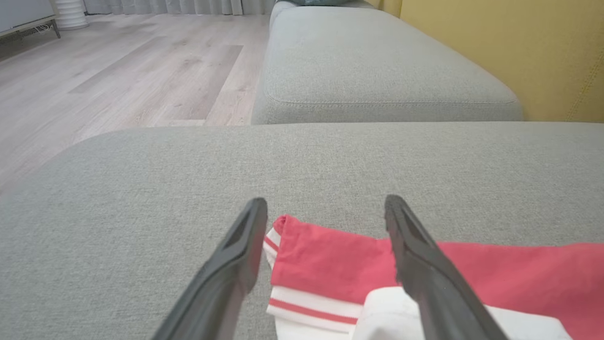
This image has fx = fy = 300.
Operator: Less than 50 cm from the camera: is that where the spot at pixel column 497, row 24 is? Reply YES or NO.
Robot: NO
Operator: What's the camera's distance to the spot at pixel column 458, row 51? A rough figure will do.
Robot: Looks like 89 cm.
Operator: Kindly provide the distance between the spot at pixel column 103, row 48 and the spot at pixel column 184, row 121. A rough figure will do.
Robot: Best guess: 148 cm.
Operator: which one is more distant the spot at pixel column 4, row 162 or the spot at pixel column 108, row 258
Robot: The spot at pixel column 4, row 162 is the farther one.
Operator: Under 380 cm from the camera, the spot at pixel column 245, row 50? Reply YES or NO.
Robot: YES
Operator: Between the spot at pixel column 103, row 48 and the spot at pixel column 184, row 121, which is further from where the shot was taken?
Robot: The spot at pixel column 103, row 48 lies farther out.
